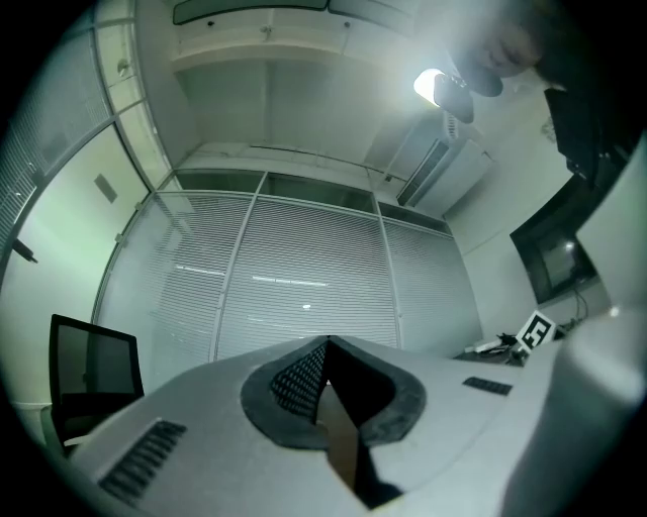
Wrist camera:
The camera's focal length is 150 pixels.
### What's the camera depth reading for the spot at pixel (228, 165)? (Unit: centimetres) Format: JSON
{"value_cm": 147}

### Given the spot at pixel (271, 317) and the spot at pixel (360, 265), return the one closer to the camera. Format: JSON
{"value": "spot at pixel (271, 317)"}

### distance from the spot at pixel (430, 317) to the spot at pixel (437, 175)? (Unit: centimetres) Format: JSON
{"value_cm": 154}

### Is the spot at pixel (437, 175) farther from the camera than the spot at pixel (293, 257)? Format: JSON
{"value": true}

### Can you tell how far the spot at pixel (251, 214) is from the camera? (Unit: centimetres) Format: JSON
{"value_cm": 122}

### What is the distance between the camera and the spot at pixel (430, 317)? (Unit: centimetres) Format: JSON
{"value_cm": 116}

